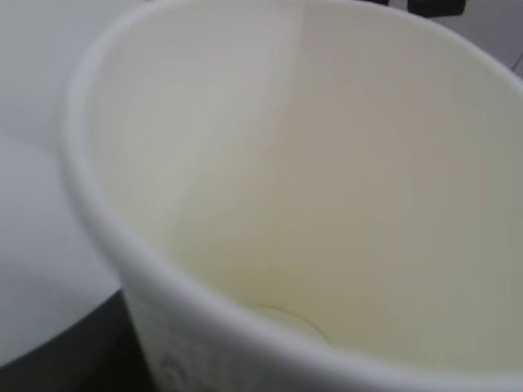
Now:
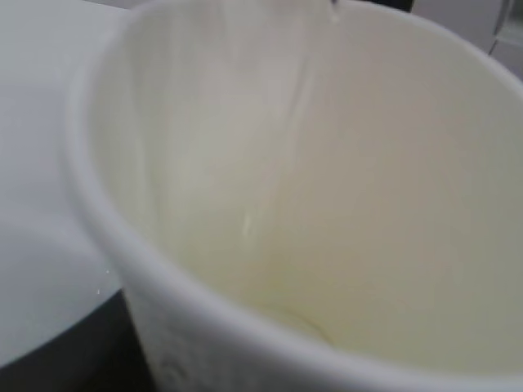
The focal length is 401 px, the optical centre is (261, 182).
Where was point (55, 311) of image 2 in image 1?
[80, 223]
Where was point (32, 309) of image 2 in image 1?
[59, 219]
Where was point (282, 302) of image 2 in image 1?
[294, 216]
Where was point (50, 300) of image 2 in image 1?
[76, 213]
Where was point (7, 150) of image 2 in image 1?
[44, 91]
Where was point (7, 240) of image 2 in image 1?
[40, 161]
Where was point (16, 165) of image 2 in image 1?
[52, 104]
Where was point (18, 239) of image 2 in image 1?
[50, 162]
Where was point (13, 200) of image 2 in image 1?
[47, 131]
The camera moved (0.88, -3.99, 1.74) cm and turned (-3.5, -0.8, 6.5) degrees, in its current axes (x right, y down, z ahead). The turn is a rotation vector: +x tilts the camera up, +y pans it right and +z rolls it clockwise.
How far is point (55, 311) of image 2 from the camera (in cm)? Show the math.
Match in image 1: (80, 223)
Lens distortion: small
With the camera's turn undone = (80, 223) rotated by (3.5, 0.8, -6.5) degrees = (92, 218)
Parallax in y = 218 - 311 = -93 px
Pixels from centre = 218 - 182 = 36 px
Depth = (focal length × move down - pixels from centre × move ahead) / parallax = (401 × (-3.99) - 36 × 1.74) / (-93) = (-1599.99 - 62.64) / (-93) = -1662.63 / (-93) = 17.9 cm
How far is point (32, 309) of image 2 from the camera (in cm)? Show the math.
Match in image 1: (59, 219)
Lens distortion: small
With the camera's turn undone = (59, 219) rotated by (3.5, 0.8, -6.5) degrees = (71, 216)
Parallax in y = 216 - 309 = -93 px
Pixels from centre = 216 - 182 = 34 px
Depth = (focal length × move down - pixels from centre × move ahead) / parallax = (401 × (-3.99) - 34 × 1.74) / (-93) = (-1599.99 - 59.16) / (-93) = -1659.15 / (-93) = 17.8 cm
